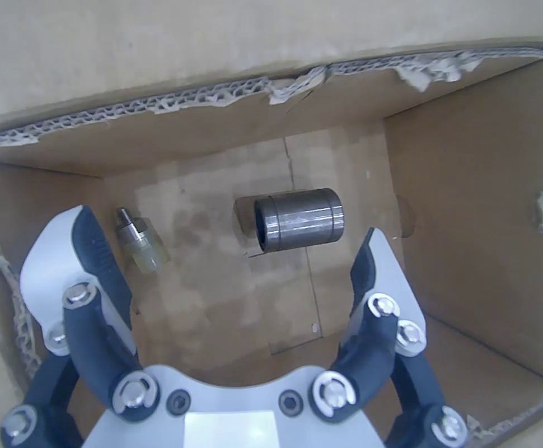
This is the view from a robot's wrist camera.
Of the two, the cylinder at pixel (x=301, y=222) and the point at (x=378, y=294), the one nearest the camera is the point at (x=378, y=294).
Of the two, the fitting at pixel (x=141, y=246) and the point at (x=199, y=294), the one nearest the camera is the fitting at pixel (x=141, y=246).
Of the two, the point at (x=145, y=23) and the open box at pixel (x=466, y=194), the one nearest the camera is the point at (x=145, y=23).
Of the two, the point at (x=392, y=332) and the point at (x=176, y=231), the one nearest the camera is the point at (x=392, y=332).
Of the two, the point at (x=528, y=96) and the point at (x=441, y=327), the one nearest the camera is the point at (x=528, y=96).
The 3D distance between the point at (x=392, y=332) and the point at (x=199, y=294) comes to 199 mm.
